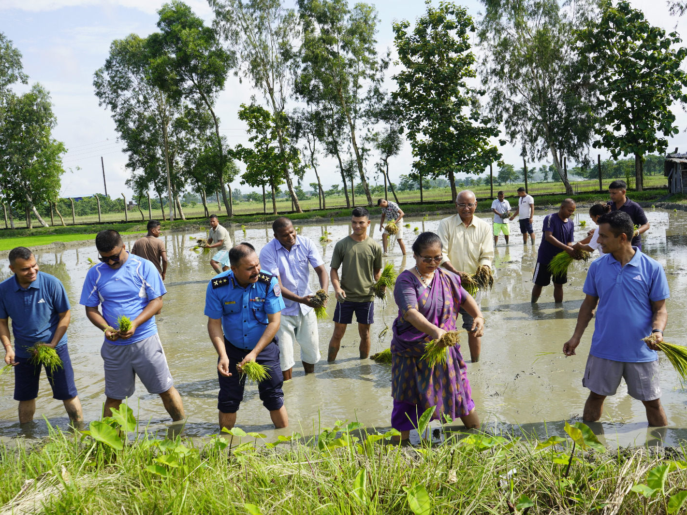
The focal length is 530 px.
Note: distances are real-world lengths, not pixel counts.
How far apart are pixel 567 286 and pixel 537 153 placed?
31840mm

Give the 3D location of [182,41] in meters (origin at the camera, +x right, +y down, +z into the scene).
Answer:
(-11.75, -15.75, 38.12)

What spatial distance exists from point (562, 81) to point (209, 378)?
3773 centimetres

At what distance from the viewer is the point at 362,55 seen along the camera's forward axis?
37.7 m

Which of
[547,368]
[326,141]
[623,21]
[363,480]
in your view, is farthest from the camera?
[326,141]

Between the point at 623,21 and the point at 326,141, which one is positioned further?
the point at 326,141

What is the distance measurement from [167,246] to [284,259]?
20.6 metres

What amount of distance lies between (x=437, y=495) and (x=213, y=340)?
2.26 metres

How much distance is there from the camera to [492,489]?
2930 mm

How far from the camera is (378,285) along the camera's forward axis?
6.70 m

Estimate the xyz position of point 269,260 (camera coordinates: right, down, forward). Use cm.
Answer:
(-85, 3, 603)

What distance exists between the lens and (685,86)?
32946mm

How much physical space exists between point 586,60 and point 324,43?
57.9 ft

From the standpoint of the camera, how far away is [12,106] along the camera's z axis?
43.5 meters

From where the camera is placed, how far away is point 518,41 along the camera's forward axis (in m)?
37.5

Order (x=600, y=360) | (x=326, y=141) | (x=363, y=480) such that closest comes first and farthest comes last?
(x=363, y=480), (x=600, y=360), (x=326, y=141)

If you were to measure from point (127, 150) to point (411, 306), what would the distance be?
153 ft

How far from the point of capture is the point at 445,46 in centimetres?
3496

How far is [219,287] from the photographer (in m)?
4.47

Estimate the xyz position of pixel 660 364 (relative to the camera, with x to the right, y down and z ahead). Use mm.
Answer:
(3524, 1196, 5898)

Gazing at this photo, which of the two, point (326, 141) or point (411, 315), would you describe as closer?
point (411, 315)

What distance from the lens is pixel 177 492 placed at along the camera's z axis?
293 cm
